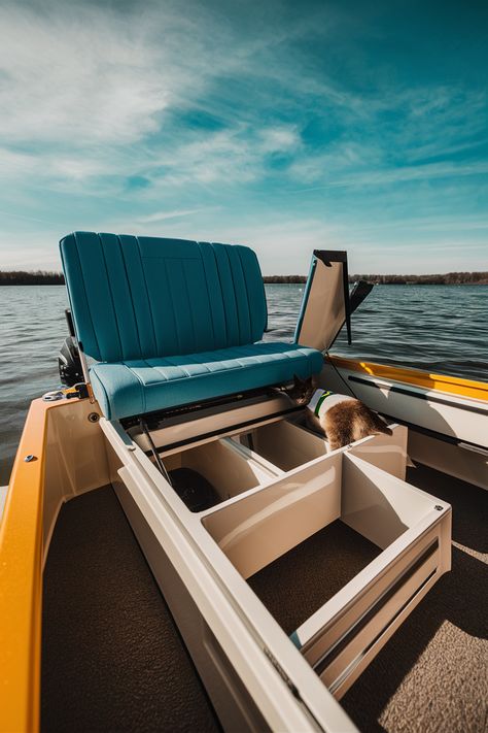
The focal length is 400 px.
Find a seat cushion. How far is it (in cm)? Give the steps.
Pixel: (198, 376)
Opposite edges: (95, 393), (321, 356)
Apparent size = √((321 − 95)² + (393 − 356)²) = 229 px
True size ≈ 85.9 cm
Distance = focal length × true size ÷ apparent size = 400 × 85.9 ÷ 229 = 150.0 cm
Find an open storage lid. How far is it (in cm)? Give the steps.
Pixel: (324, 301)
Opposite edges: (317, 348), (333, 251)
Apparent size = √((333 − 317)² + (348 − 251)²) = 98 px
True size ≈ 48.8 cm
Distance = focal length × true size ÷ apparent size = 400 × 48.8 ÷ 98 = 199.2 cm
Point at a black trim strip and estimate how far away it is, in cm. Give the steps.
Pixel: (201, 404)
Opposite edges: (120, 423), (281, 388)
Apparent size = √((281 − 120)² + (423 − 388)²) = 165 px
True size ≈ 63.4 cm
Distance = focal length × true size ÷ apparent size = 400 × 63.4 ÷ 165 = 153.7 cm
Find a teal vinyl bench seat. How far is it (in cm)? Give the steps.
Pixel: (173, 321)
Opposite edges: (66, 281), (317, 372)
Apparent size = √((317 − 66)² + (372 − 281)²) = 267 px
True size ≈ 112.9 cm
Distance = focal length × true size ÷ apparent size = 400 × 112.9 ÷ 267 = 169.1 cm
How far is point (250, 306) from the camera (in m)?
2.014
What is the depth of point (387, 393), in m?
1.679
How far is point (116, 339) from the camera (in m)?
1.661
